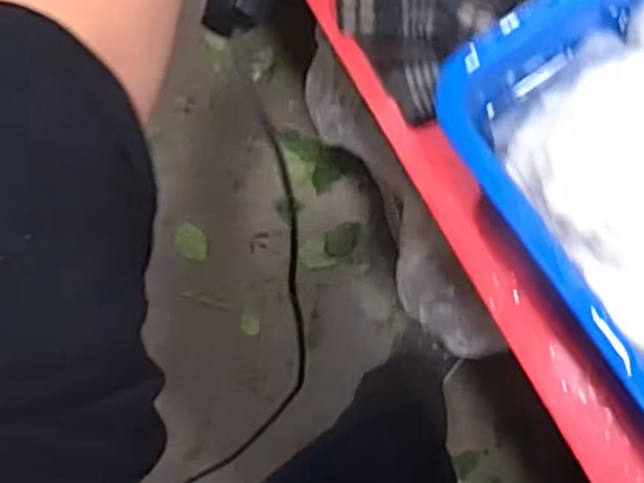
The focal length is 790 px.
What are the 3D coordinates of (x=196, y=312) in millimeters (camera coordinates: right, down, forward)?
(-210, 126, 1487)

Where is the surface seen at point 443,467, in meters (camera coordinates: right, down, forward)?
(0.144, 0.263, 0.914)

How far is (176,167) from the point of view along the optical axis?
1.499 m

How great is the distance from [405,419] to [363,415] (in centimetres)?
5.5

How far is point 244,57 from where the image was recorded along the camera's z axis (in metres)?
1.455

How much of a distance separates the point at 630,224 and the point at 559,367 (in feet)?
0.454

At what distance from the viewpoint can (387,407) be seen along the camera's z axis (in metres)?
0.911

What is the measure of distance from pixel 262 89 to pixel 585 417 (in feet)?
3.332

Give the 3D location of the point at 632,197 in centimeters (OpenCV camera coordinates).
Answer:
(20.2, -2.9, 48.6)

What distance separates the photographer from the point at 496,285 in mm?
582

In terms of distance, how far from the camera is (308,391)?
4.639ft

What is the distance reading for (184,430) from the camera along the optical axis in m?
1.465

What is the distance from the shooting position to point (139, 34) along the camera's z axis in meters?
0.361

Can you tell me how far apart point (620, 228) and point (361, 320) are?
3.081 ft

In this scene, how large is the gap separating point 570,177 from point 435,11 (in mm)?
186

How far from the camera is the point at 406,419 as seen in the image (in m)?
0.891

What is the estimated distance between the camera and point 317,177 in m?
1.433

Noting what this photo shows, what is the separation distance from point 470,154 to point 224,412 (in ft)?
3.466
